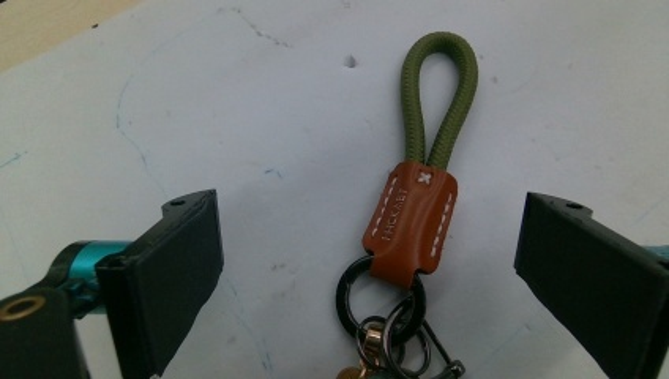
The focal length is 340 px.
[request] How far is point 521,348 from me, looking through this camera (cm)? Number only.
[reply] 10.3
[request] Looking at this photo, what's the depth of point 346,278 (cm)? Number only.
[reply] 10.9
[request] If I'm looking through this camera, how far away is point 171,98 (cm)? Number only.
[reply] 14.3
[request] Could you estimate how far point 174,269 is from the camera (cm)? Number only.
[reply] 7.2
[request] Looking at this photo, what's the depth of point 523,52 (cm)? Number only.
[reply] 14.4
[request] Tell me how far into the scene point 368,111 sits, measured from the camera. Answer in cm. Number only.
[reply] 13.6
